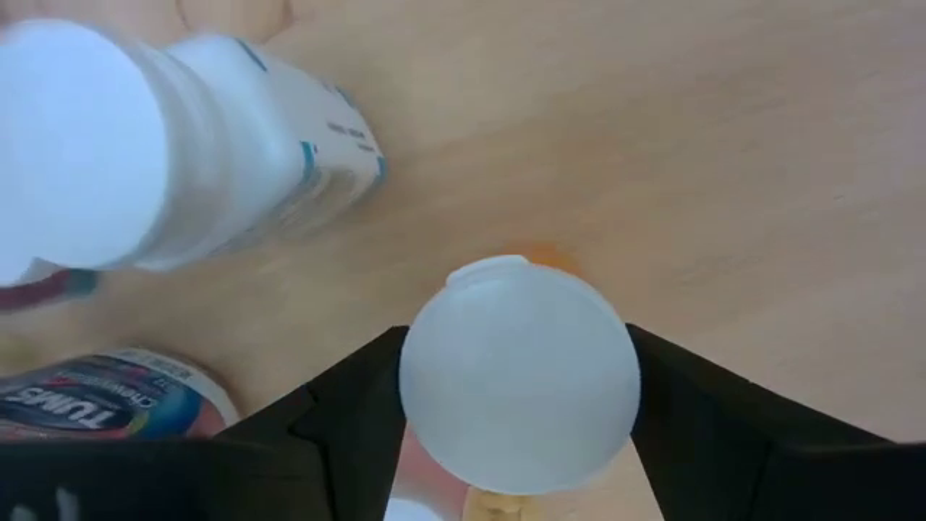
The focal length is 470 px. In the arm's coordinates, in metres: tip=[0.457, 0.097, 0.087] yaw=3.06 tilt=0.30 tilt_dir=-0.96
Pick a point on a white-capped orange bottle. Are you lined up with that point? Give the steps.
White-capped orange bottle: pixel (517, 368)
Going straight down, the gripper lands at: (510, 346)
Offset right in the picture ≈ 0.004 m
Offset up in the picture ≈ 0.005 m (measured in the arm's xy plane; from this camera angle, the point appears below the landing spot)
Picture right, in the arm's axes = (cos(yaw), sin(yaw)) = (cos(3.06), sin(3.06)) = (-0.997, 0.082)
Picture up, in the arm's axes = (-sin(yaw), cos(yaw)) = (-0.082, -0.997)
Move = offset right · picture right + offset up · picture up = 0.004 · (-0.997, 0.082) + 0.005 · (-0.082, -0.997) = (-0.004, -0.005) m
New position = tip + move = (0.457, 0.097) + (-0.004, -0.005) = (0.453, 0.092) m
Distance to move = √((-0.004)² + (-0.005)²) = 0.006 m
Lined up (within 0.02 m)? 0.006 < 0.02, so yes
